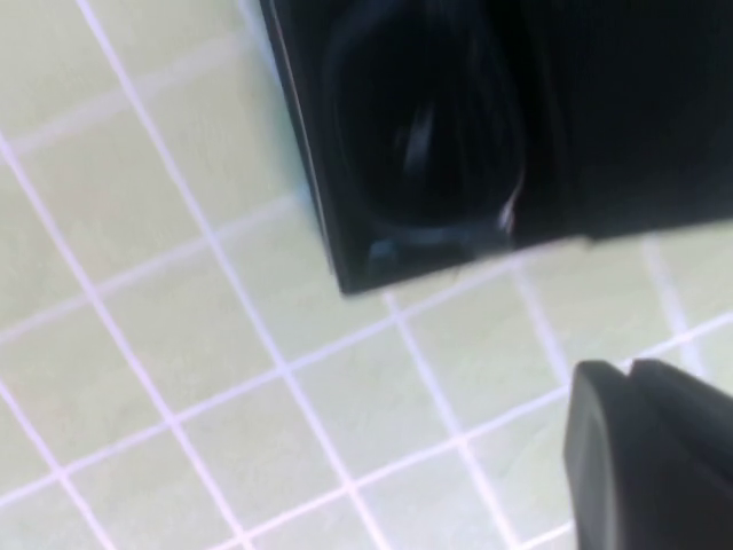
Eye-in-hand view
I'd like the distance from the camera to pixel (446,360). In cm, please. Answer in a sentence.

Relative to the camera, pixel (446,360) sits at a depth of 21.8 cm.

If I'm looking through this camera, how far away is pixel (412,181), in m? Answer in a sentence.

In this image, the depth of pixel (412,181) is roughly 0.173 m.

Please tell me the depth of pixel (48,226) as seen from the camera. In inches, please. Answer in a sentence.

Along the camera's viewing axis, pixel (48,226) is 7.9 in out.

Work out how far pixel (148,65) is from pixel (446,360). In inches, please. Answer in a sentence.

In the real scene, pixel (148,65) and pixel (446,360) are separated by 4.8 in, point to point.

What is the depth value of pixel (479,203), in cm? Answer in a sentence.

The estimated depth of pixel (479,203) from the camera is 17.5 cm.

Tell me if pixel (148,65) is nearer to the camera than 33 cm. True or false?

true

